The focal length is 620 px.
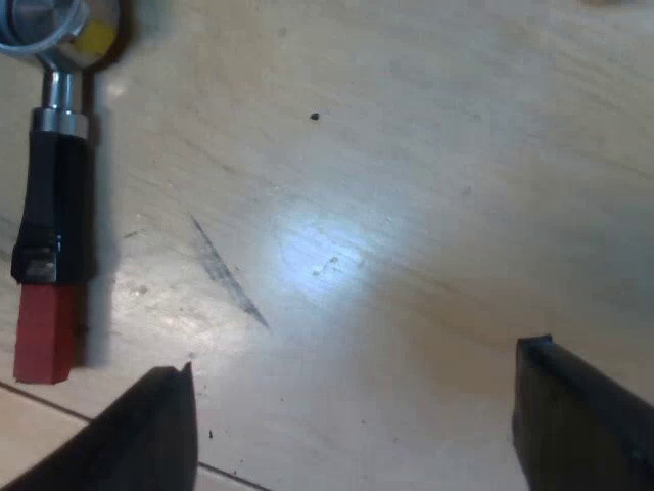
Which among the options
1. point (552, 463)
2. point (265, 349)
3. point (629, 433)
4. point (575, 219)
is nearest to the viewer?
point (629, 433)

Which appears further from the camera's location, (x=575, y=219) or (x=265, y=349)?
(x=265, y=349)

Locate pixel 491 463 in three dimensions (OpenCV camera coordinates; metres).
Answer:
(0.071, 0.096, 0.290)

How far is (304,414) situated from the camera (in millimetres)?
304

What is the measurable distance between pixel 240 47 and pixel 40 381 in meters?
0.185

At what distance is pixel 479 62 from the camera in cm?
28.1

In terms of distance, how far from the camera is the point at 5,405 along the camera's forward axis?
1.081 feet

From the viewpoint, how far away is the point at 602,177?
274 mm

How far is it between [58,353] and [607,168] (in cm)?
26.6

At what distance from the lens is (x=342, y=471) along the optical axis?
0.991 feet

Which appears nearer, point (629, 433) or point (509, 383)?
point (629, 433)

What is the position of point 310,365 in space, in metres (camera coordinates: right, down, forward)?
(-0.013, 0.053, 0.302)

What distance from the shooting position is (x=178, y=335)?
0.312 metres

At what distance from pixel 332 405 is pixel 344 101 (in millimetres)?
144

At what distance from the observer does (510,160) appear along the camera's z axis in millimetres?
280

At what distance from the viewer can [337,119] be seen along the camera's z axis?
29.3 cm

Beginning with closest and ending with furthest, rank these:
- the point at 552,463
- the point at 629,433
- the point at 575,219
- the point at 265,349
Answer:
the point at 629,433
the point at 552,463
the point at 575,219
the point at 265,349

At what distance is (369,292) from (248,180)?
79 millimetres

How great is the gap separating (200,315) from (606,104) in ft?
0.690

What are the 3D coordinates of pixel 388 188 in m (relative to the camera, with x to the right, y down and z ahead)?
(0.024, -0.032, 0.290)

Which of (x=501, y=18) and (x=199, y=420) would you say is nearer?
(x=501, y=18)

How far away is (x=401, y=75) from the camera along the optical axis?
28.7cm

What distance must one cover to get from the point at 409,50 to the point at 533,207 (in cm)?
9.0
